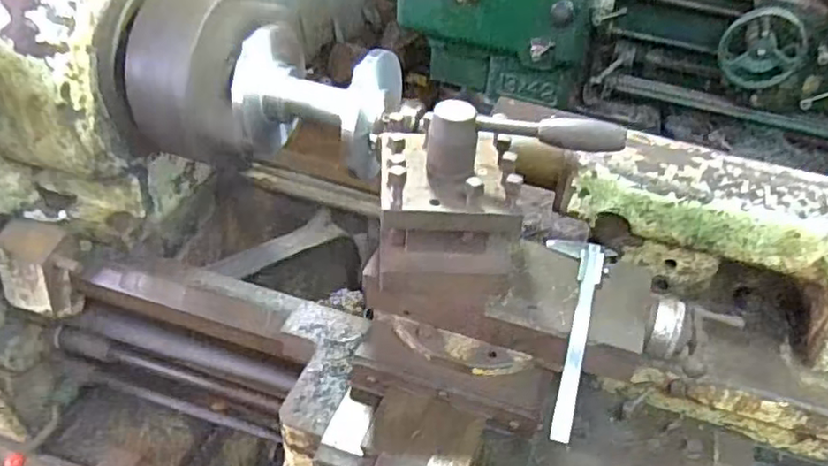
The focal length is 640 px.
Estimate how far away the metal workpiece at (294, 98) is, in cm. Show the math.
Opposite edges: (234, 67), (400, 109)
Real span ~ 22.0 cm
Apparent span = sqrt((400 - 234)**2 + (109 - 67)**2) = 171 px
Distance from the camera = focal length * real span / apparent span = 640 * 22.0 / 171 = 82.3 cm
